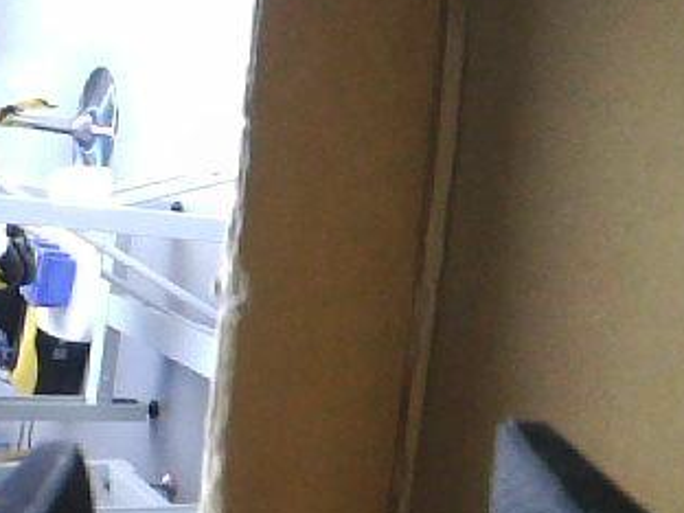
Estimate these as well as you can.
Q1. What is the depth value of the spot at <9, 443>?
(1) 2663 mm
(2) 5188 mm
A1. (1)

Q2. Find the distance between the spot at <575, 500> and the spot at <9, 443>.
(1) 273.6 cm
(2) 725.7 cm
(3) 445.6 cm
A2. (1)

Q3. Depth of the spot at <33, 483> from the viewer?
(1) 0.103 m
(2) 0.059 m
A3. (1)

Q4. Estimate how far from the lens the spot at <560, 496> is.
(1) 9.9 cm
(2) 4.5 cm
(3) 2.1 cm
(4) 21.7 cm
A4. (1)

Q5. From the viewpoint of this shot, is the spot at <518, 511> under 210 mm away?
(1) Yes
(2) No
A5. (1)

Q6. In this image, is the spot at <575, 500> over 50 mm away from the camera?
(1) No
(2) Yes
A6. (2)

